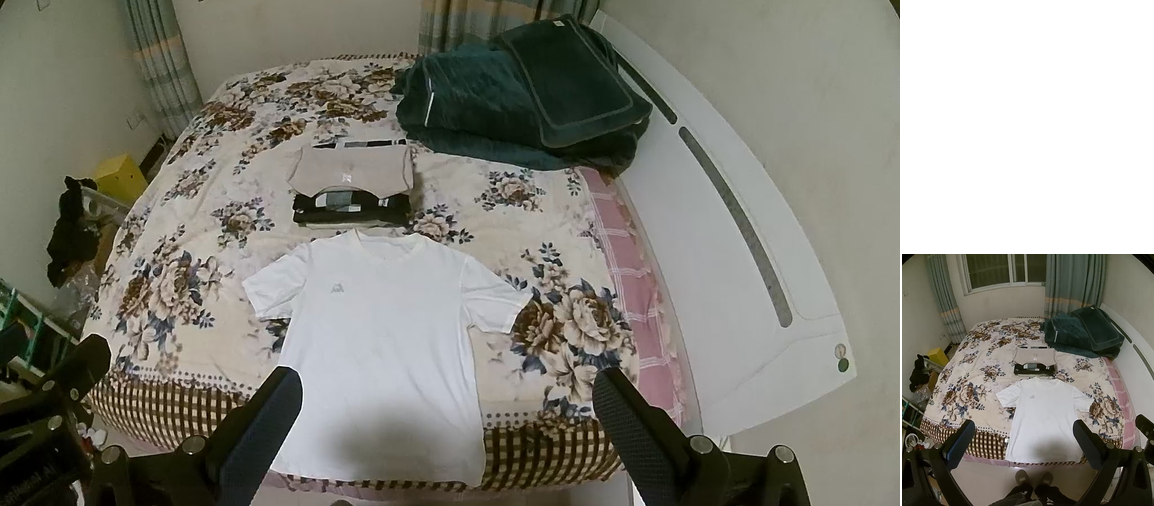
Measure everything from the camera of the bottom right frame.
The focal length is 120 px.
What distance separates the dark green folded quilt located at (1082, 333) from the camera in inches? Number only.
39.4
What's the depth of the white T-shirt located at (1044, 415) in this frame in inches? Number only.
28.6
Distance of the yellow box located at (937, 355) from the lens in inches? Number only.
54.7
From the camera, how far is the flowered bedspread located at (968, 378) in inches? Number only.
35.4
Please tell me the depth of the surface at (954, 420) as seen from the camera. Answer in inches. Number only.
26.9
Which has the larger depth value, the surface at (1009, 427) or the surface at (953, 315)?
surface at (953, 315)
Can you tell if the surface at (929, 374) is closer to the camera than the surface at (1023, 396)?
nope
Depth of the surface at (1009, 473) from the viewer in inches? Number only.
38.7
